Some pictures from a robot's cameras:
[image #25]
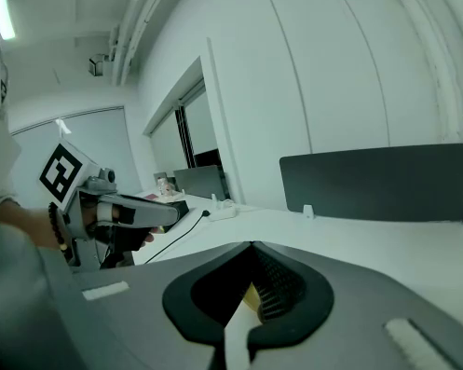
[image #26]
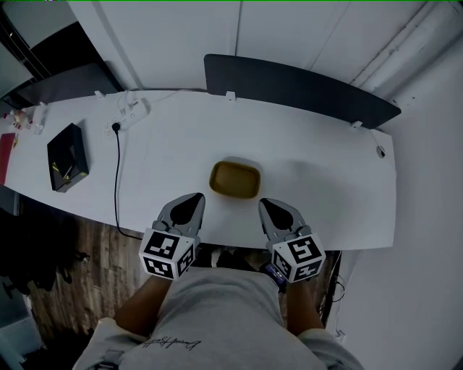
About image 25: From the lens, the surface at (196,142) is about 1.45 m away.
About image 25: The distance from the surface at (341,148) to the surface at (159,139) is 2.43 m.
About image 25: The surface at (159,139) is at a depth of 2.15 m.
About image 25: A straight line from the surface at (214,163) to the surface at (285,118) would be 0.88 m long.
